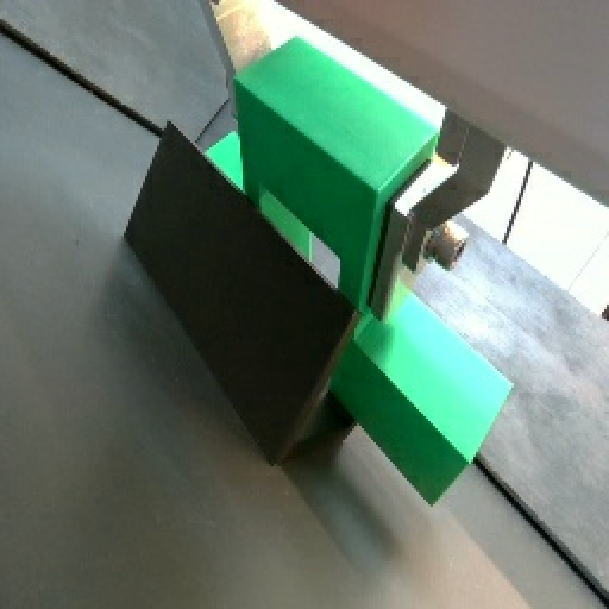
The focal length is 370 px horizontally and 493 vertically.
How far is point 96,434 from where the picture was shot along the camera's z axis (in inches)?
3.53

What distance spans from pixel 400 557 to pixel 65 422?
115 millimetres

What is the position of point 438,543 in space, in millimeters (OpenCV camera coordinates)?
(62, 78, 163)

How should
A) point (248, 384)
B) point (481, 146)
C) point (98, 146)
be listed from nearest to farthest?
point (481, 146) < point (248, 384) < point (98, 146)

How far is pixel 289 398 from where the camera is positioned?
12.7 centimetres

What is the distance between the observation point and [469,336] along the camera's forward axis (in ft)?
1.18

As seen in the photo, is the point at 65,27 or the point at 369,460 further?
the point at 65,27

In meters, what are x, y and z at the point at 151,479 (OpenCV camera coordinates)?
(-0.036, 0.032, 0.090)

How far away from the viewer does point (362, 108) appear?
0.12 meters

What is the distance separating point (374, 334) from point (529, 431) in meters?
0.25

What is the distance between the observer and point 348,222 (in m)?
0.11

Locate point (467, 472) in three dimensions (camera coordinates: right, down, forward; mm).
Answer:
(125, 91, 271)

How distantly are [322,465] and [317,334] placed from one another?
48mm

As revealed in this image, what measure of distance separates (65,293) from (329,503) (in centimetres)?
10.4

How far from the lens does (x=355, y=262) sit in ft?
0.38

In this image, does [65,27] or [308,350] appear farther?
[65,27]

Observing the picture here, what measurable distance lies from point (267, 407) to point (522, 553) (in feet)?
0.62

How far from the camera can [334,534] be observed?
121mm

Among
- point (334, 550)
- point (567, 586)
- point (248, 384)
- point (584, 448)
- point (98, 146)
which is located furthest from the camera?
point (584, 448)

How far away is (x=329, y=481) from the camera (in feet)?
0.47

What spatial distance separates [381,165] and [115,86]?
41.3 cm

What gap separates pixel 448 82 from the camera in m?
0.07

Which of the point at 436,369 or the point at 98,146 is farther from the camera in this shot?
the point at 98,146
